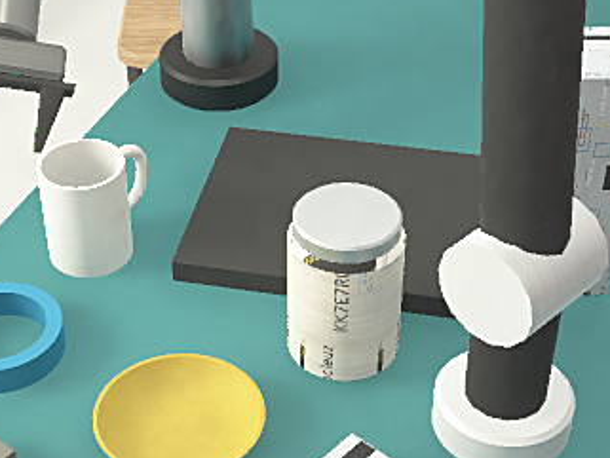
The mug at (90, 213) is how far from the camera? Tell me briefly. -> 104.3 cm.
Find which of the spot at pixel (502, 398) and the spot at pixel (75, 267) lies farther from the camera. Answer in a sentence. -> The farther one is the spot at pixel (75, 267).
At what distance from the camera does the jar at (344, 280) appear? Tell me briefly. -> Close to 92.2 cm.
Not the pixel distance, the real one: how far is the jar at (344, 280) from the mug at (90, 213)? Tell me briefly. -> Around 23.6 cm.
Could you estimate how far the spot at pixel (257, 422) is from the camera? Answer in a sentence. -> I'd say 93.2 cm.
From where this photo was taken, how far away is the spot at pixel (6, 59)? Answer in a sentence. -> The camera is 107.9 cm from the spot at pixel (6, 59).
